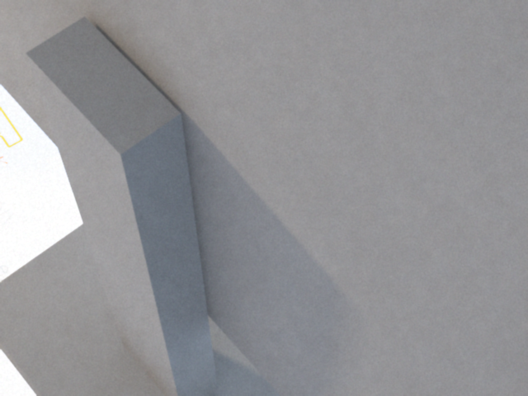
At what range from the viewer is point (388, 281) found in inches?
11.28

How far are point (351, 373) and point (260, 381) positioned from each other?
0.22 metres

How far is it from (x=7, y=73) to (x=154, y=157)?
0.21m

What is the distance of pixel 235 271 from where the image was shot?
405 millimetres

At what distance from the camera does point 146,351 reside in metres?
0.53

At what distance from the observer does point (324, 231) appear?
302mm

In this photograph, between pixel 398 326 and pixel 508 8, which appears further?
pixel 398 326

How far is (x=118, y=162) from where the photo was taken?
339mm

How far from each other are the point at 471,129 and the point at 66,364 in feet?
1.38

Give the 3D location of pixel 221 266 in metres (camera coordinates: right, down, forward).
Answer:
(-0.017, 0.028, 0.418)

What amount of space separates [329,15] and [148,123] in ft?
0.41

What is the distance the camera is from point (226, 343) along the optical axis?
586mm

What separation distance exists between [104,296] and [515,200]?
0.42 meters

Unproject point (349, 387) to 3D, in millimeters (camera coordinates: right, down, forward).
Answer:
(32, 70, 376)

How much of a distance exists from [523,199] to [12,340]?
43.8cm

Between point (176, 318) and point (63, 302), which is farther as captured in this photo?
point (63, 302)

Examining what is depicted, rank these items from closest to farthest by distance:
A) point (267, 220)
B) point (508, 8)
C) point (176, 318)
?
point (508, 8)
point (267, 220)
point (176, 318)

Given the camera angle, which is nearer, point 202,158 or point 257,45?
point 257,45

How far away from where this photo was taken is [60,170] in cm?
65.7

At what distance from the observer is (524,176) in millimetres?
200

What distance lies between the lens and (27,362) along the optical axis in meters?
0.58

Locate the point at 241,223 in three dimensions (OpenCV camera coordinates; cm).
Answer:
(-0.8, 0.9, 36.3)

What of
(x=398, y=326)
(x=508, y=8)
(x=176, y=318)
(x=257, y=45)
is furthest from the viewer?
(x=176, y=318)
